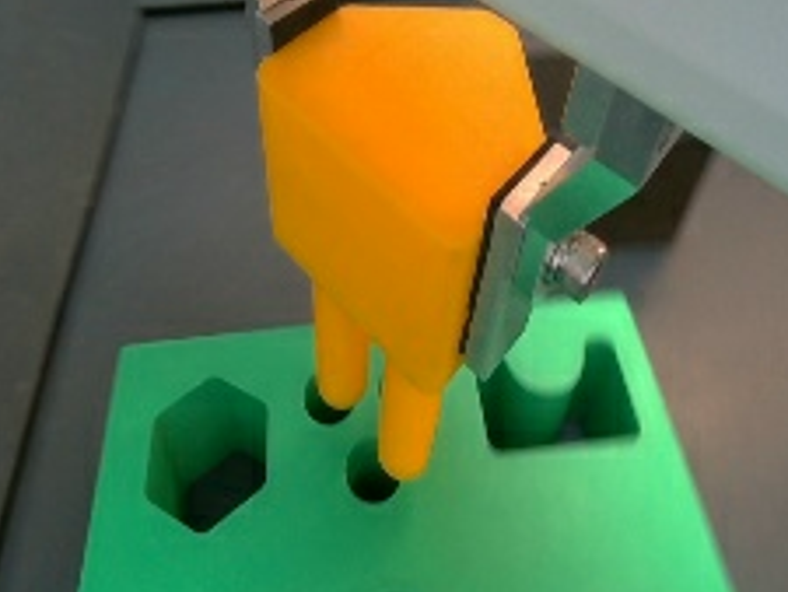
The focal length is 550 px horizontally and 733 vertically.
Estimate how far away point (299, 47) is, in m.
0.138
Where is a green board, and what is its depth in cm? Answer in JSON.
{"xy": [555, 537], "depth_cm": 19.8}
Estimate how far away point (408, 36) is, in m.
0.142
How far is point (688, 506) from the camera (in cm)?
20.1
